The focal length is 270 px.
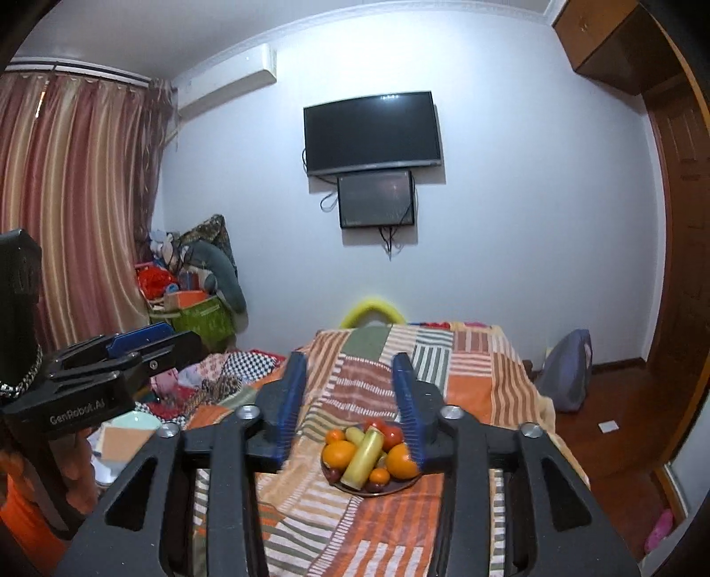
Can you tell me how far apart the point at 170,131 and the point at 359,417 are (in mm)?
2442

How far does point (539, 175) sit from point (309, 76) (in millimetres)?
1467

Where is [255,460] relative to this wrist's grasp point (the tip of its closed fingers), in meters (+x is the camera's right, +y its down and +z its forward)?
(-0.026, 0.009, -0.067)

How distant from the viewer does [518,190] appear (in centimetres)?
118.2

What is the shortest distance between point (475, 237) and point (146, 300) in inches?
79.01

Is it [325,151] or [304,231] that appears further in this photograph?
[304,231]

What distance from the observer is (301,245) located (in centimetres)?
157.9

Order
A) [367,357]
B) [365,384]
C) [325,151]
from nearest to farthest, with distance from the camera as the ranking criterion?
[365,384], [367,357], [325,151]

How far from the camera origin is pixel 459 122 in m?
1.173

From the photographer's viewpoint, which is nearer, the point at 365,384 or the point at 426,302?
the point at 365,384

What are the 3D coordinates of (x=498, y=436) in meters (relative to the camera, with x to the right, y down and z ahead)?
(0.045, 0.043, 0.065)

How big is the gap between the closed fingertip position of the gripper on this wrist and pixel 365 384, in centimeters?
56.0

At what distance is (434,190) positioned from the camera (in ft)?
4.306

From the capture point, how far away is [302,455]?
45.0 centimetres

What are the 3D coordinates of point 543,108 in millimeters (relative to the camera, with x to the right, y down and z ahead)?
(1127, -1062, 989)

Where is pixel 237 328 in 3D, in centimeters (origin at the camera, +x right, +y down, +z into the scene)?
(-78.5, 24.3, 185.4)

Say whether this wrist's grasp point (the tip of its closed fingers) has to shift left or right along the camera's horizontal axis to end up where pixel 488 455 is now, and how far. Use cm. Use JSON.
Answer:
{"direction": "right", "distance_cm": 3.7}

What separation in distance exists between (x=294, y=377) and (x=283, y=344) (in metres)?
1.760

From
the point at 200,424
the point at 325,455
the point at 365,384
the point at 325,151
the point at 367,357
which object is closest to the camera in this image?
the point at 325,455

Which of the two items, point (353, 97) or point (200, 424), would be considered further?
point (353, 97)

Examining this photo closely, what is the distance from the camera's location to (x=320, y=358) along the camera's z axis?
2.441 ft

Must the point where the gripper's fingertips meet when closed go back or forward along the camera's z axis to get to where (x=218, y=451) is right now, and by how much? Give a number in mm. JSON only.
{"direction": "back", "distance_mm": 71}

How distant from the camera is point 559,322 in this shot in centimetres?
127.8

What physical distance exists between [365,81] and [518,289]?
1.466 m

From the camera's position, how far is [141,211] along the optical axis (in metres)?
1.558

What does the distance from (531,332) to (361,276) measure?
3.516ft

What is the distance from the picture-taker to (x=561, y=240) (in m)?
1.171
